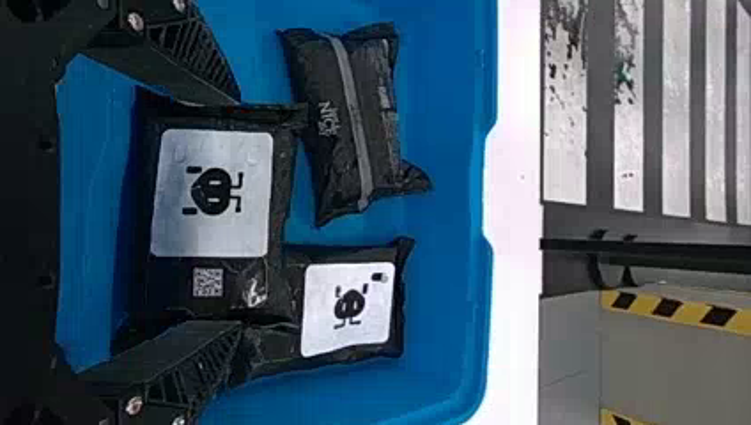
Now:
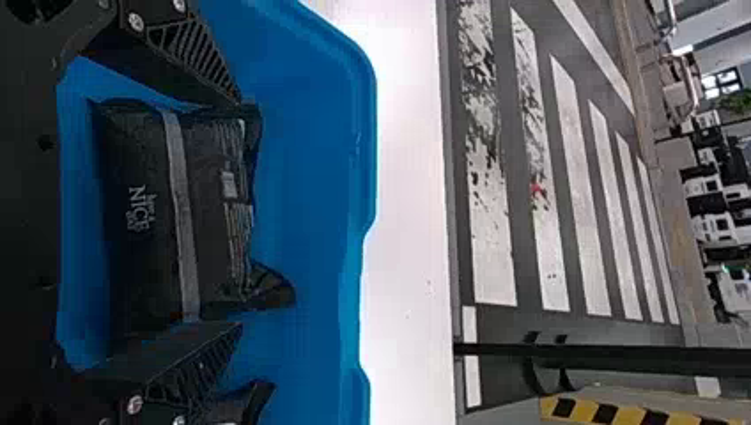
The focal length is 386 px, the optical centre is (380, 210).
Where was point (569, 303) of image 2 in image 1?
[643, 203]
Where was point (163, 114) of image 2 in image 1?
[331, 40]
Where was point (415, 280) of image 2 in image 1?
[511, 175]
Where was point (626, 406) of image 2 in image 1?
[691, 301]
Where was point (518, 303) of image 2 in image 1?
[587, 202]
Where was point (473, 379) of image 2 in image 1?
[540, 270]
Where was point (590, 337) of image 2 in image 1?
[662, 237]
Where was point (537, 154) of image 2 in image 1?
[628, 39]
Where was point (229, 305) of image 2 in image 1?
[388, 191]
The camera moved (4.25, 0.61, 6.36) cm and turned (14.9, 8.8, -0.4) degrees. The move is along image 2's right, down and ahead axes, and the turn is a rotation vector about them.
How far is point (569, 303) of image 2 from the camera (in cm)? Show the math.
In image 1: (643, 203)
Lens distortion: small
Corrected for the turn = (643, 203) rotated by (-14.9, -8.8, 0.4) degrees = (569, 303)
Disparity in x = 569 - 569 = 0 px, too small to triangulate
Depth by eye ≈ 257.3 cm
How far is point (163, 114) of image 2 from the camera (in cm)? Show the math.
In image 1: (331, 40)
Lens distortion: small
Corrected for the turn = (331, 40) rotated by (-14.9, -8.8, 0.4) degrees = (276, 146)
Disparity in x = 276 - 163 = 113 px
Pixels from centre = 276 - 380 = -104 px
Depth = (focal length × move right - pixels from centre × move ahead) / disparity = (386 × 4.25 - (-104) × 6.36) / 113 = (1640.5 - (-661.44)) / 113 = 2301.94 / 113 = 20.4 cm
